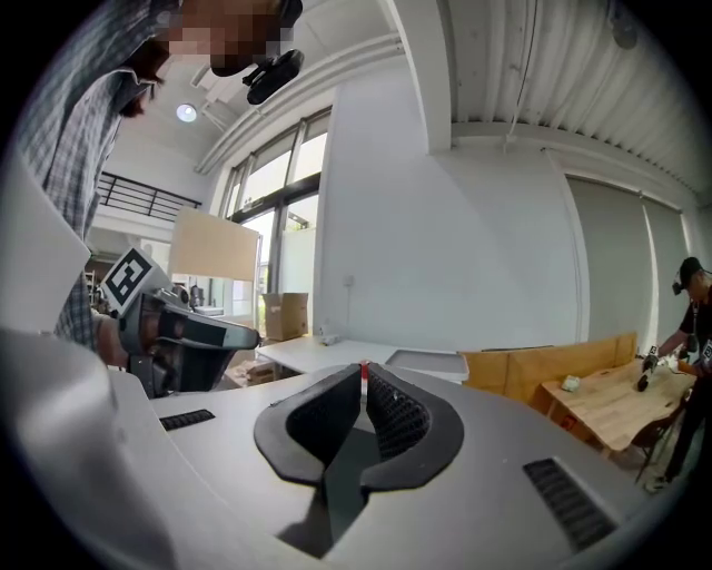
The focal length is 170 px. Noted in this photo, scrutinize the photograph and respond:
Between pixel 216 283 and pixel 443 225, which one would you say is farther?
pixel 216 283

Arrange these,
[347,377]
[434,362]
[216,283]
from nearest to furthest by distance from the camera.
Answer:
[347,377] → [434,362] → [216,283]

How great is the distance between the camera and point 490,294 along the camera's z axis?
1.032 m

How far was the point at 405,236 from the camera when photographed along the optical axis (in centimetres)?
129.3

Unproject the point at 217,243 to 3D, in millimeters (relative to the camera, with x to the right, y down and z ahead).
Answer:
(-1539, -426, 1444)

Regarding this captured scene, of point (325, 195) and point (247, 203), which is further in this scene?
point (247, 203)

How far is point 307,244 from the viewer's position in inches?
83.05

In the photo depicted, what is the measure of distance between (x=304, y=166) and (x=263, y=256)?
162.6cm

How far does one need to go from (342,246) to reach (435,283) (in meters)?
0.860

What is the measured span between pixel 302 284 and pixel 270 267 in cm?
58.6

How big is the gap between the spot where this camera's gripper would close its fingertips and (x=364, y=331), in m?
1.308

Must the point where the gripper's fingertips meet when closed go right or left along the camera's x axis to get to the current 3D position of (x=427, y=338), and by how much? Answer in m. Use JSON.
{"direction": "right", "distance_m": 0.496}

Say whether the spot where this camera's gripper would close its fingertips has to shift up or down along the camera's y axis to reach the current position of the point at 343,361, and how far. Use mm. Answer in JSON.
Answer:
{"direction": "down", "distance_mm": 372}

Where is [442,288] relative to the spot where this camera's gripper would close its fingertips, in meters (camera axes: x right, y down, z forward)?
(0.593, -0.012, 1.058)

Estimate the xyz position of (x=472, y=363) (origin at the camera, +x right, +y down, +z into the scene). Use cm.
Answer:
(74.9, 54.6, 96.3)

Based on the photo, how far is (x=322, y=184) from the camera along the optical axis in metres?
1.655

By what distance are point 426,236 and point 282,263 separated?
6.353 ft

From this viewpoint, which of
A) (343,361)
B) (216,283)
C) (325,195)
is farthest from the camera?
(216,283)

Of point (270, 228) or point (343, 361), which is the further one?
point (270, 228)

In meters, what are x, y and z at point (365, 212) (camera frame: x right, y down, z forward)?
(0.030, -0.638, 1.441)

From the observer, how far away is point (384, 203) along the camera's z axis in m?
1.376

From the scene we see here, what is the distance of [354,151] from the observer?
60.89 inches

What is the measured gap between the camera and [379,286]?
134.6cm

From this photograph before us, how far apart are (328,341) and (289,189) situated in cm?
225.8

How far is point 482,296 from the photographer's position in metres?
1.053

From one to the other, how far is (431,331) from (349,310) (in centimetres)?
68.1

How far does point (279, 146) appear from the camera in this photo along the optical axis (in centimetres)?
277.8
